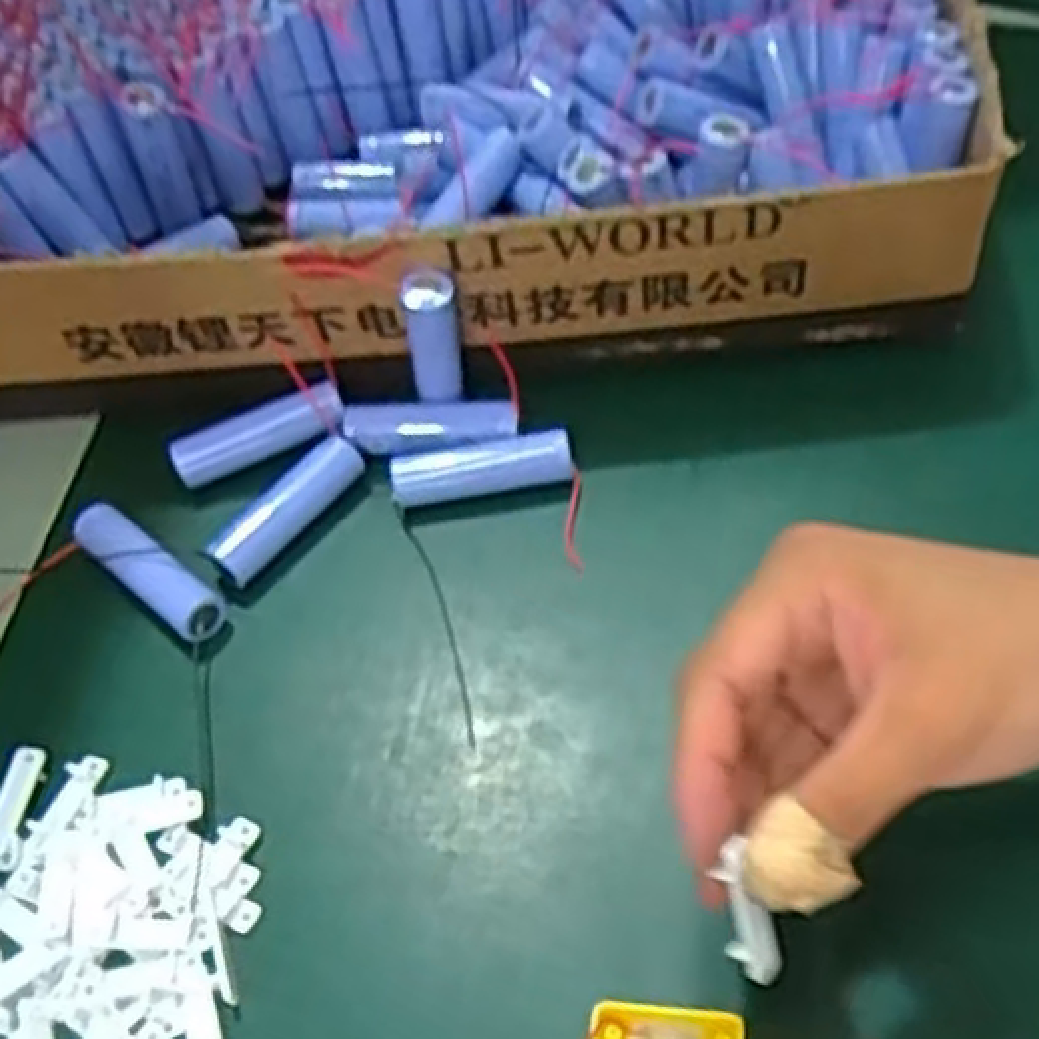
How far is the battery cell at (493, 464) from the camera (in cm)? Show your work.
Endpoints: (389, 484), (572, 454)
Real span ≈ 6.8 cm
Span in pixels = sqrt((572 - 389)^2 + (484 - 454)^2) = 185 px
Focal length ≈ 1270 px
Depth = focal length * real span / span in pixels = 1270 * 6.8 / 185 = 46.7 cm
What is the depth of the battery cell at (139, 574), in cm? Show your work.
Endpoints: (78, 512), (218, 634)
Real span ≈ 6.6 cm
Span in pixels = sqrt((218 - 78)^2 + (634 - 512)^2) = 186 px
Depth = focal length * real span / span in pixels = 1270 * 6.6 / 186 = 45.1 cm
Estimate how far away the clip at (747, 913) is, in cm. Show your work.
Endpoints: (735, 835), (762, 987)
Real span ≈ 3.8 cm
Span in pixels = sqrt((762 - 735)^2 + (987 - 835)^2) = 154 px
Depth = focal length * real span / span in pixels = 1270 * 3.8 / 154 = 31.3 cm
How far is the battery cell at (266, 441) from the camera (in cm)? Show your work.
Endpoints: (174, 470), (342, 399)
Real span ≈ 6.9 cm
Span in pixels = sqrt((342 - 174)^2 + (470 - 399)^2) = 182 px
Depth = focal length * real span / span in pixels = 1270 * 6.9 / 182 = 48.1 cm
